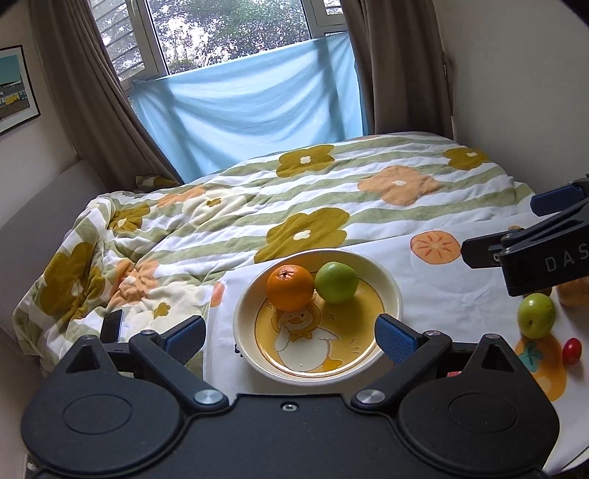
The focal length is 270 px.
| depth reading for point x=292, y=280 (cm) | 32.9 |
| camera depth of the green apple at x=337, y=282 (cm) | 31.7 |
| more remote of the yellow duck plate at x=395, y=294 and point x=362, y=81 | point x=362, y=81 |
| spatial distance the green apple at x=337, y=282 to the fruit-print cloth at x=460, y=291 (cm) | 17.3 |
